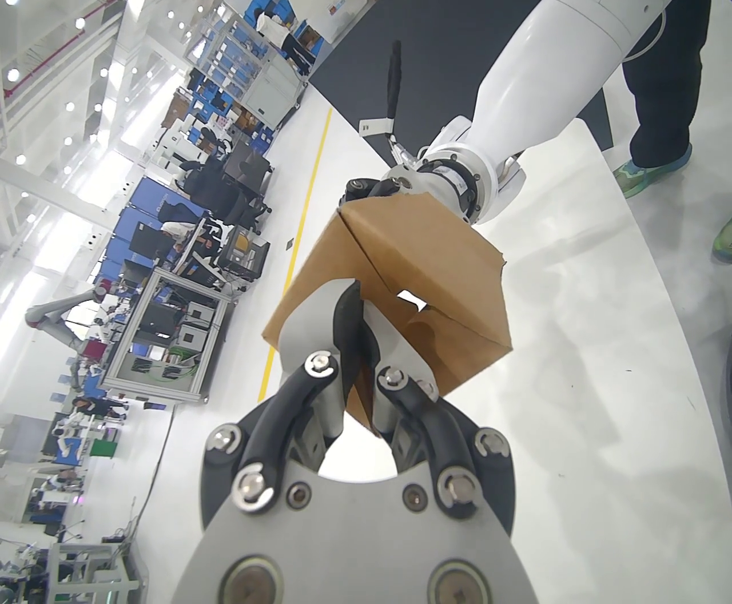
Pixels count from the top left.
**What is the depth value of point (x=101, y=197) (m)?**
Approx. 5.37 m

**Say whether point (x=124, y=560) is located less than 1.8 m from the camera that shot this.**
No

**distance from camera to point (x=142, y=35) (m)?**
Approx. 4.91 m

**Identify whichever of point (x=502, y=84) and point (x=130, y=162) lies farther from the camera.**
Point (x=130, y=162)

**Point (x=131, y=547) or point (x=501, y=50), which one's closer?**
Point (x=501, y=50)

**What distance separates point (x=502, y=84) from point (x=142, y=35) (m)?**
Approx. 8.37 m

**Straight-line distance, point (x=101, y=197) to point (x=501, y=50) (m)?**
Approx. 7.54 m

